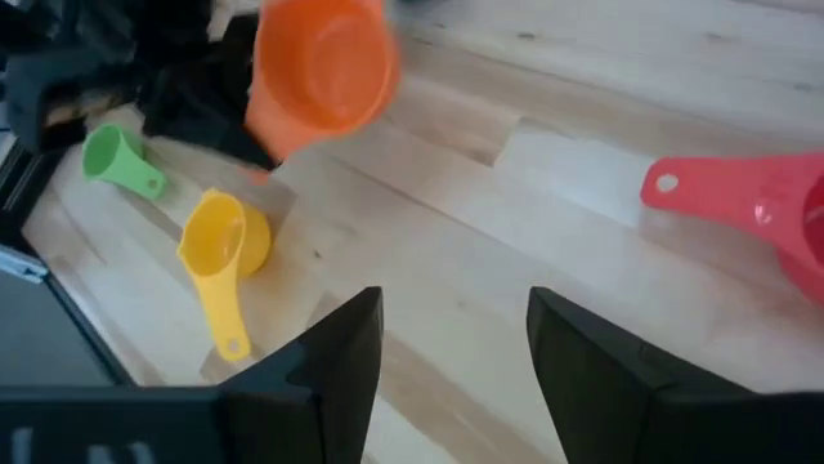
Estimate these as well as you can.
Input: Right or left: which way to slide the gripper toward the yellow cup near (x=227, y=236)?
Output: Left.
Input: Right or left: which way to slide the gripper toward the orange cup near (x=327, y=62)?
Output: Left.
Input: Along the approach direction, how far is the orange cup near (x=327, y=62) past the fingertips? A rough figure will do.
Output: About 18 cm.
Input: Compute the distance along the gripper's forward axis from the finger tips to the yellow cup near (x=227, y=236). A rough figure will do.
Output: About 24 cm.
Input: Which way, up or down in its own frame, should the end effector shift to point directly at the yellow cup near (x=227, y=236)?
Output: Down.
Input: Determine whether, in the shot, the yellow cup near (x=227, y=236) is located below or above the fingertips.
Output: Above.
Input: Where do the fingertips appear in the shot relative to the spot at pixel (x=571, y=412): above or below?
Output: Above.
